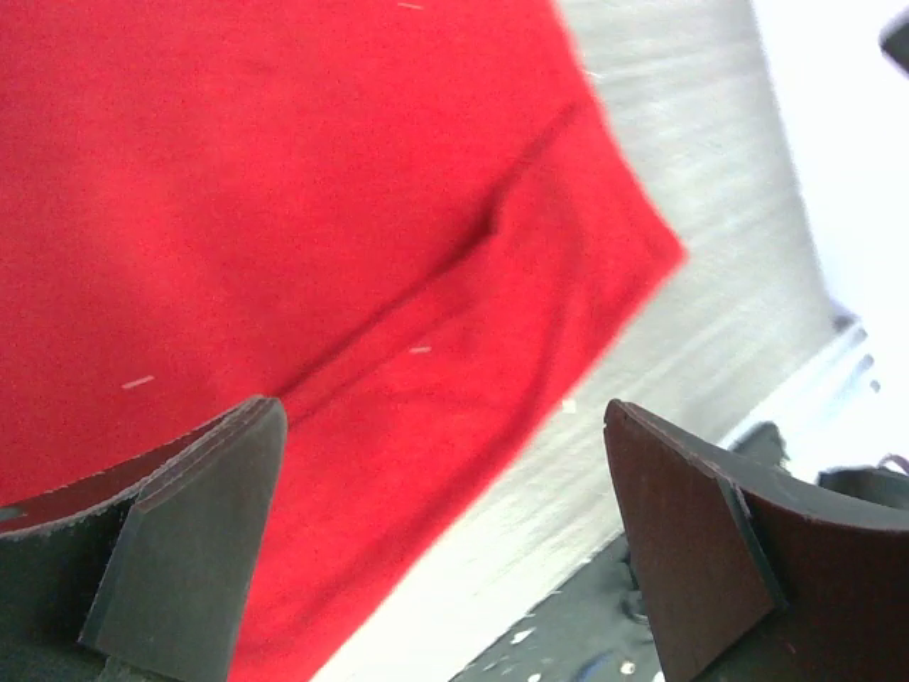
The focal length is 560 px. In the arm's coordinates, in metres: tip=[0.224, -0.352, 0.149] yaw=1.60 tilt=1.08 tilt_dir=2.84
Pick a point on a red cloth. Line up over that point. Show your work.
Red cloth: at (371, 213)
Going straight down, the gripper lands at: (297, 409)
Error right in the image ~ 0.034 m
Error up in the image ~ 0.098 m
Image right, in the arm's axes = (cos(yaw), sin(yaw)) = (cos(1.60), sin(1.60)) = (-0.029, 1.000)
Image up, in the arm's axes = (-sin(yaw), cos(yaw)) = (-1.000, -0.029)
Move = error right * image right + error up * image up = 0.034 * (-0.029, 1.000) + 0.098 * (-1.000, -0.029) = (-0.099, 0.031) m
Target = tip + move = (0.224, -0.352) + (-0.099, 0.031) = (0.125, -0.321) m
Distance to move = sqrt((-0.099)**2 + 0.031**2) = 0.104 m
Lined up already (within 0.02 m)? 0.104 >= 0.02, so no
